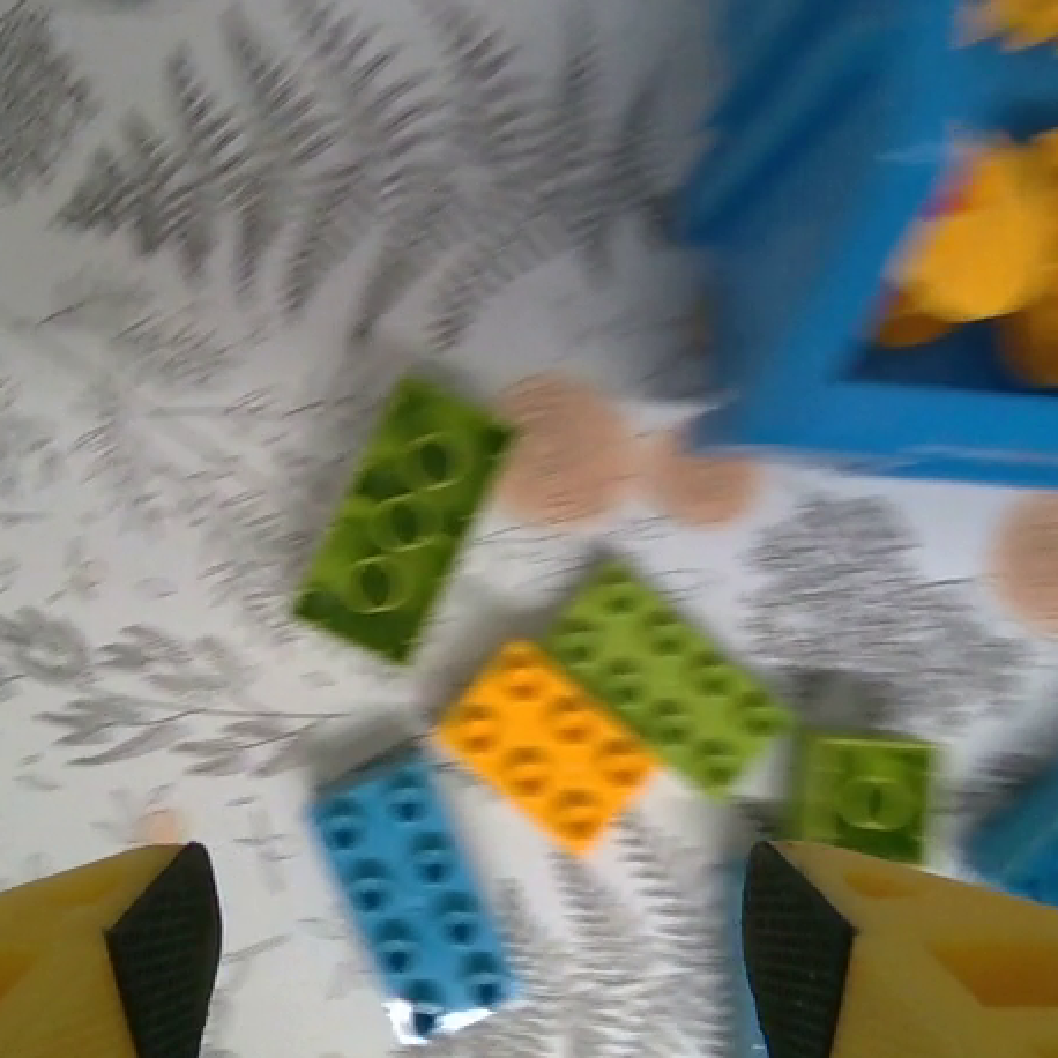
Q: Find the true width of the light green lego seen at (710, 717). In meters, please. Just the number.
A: 0.030
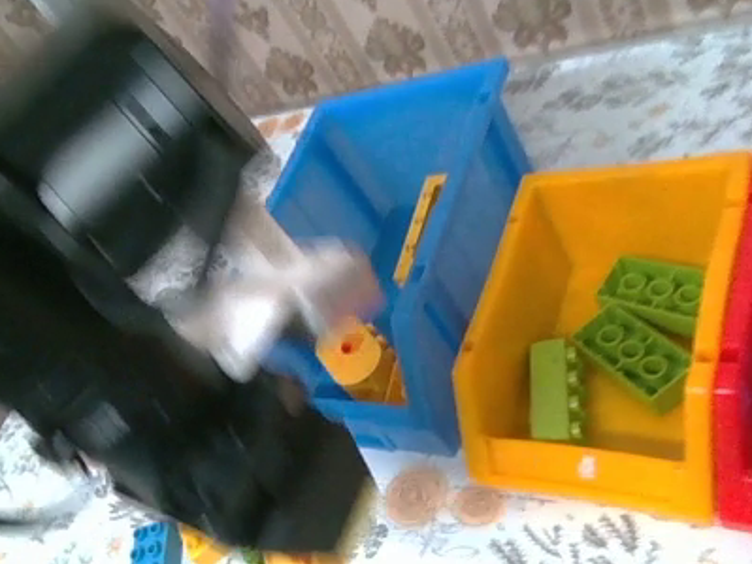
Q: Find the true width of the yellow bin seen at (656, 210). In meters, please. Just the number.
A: 0.115
